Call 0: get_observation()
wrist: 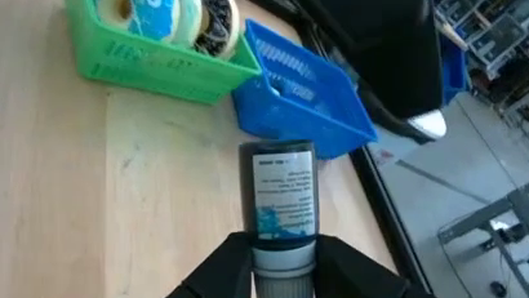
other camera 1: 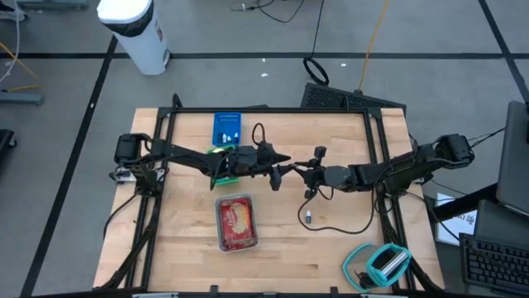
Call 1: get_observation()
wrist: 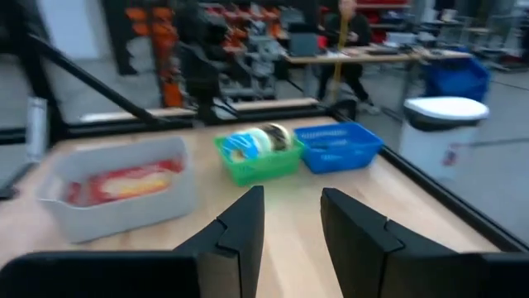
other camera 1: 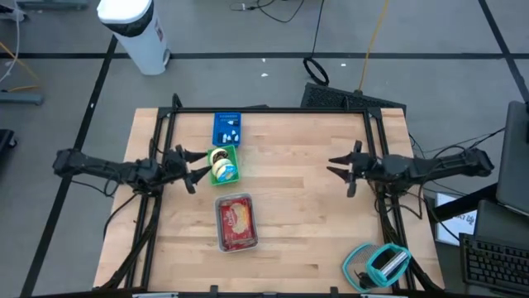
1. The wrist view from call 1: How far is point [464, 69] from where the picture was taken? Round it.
Roughly 2.6 m from the viewpoint.
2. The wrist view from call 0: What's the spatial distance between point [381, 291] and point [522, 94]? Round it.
Around 5.9 m.
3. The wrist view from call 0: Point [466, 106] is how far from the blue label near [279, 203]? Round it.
The distance is about 5.8 m.
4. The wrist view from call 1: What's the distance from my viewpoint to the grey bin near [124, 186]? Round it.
Depth: 0.4 m.
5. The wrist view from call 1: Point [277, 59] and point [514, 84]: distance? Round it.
Looks like 4.3 m.
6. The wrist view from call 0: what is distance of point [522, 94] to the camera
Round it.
Point [522, 94] sits about 5.1 m away.
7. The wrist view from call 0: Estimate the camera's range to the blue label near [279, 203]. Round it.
Its depth is about 0.1 m.
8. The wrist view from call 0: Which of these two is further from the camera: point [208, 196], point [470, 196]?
Point [470, 196] is farther.
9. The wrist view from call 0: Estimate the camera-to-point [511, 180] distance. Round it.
I'd estimate 4.4 m.
